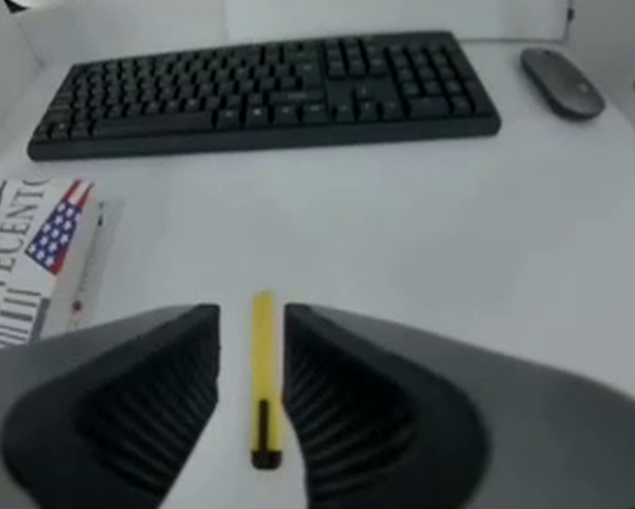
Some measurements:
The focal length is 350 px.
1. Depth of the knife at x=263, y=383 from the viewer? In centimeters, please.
20.8 cm
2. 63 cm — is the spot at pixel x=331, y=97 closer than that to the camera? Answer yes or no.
Yes
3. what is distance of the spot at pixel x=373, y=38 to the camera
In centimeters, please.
30.5 cm
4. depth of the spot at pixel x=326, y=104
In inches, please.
10.7 in
